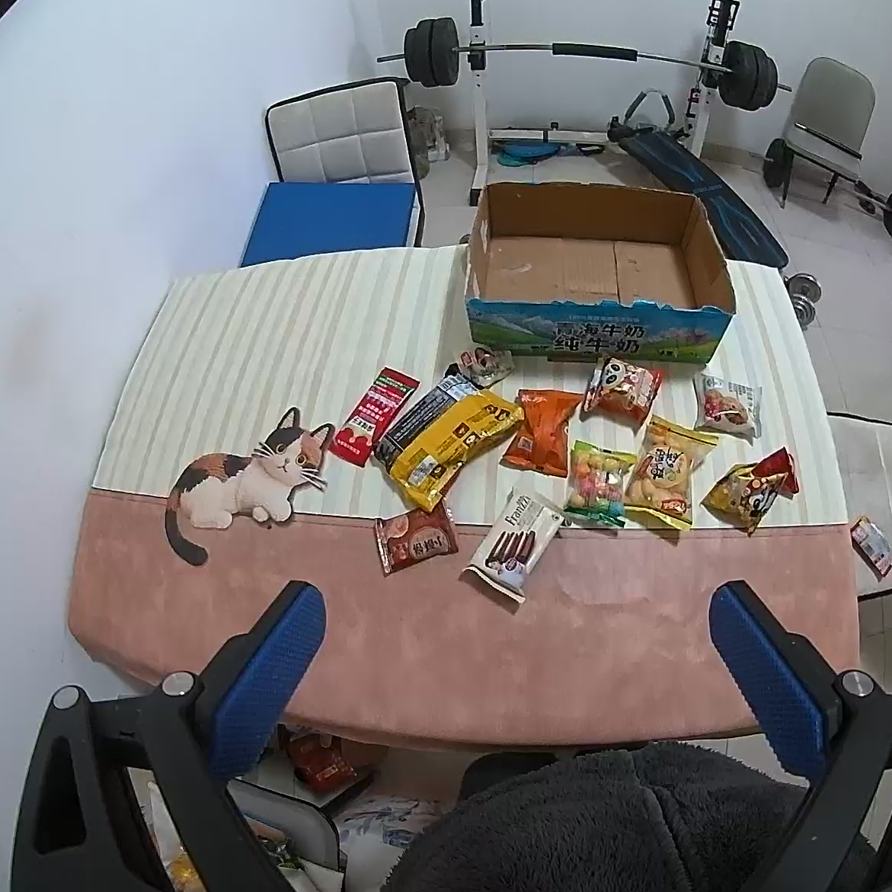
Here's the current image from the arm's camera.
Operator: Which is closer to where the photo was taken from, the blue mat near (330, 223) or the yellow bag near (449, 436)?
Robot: yellow bag
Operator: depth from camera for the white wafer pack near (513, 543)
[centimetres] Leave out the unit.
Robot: 48.7
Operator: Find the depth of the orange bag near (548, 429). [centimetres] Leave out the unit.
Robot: 52.8
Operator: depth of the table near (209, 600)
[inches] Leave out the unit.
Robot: 18.0
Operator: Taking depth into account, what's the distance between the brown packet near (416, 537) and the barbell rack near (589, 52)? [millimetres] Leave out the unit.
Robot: 1589
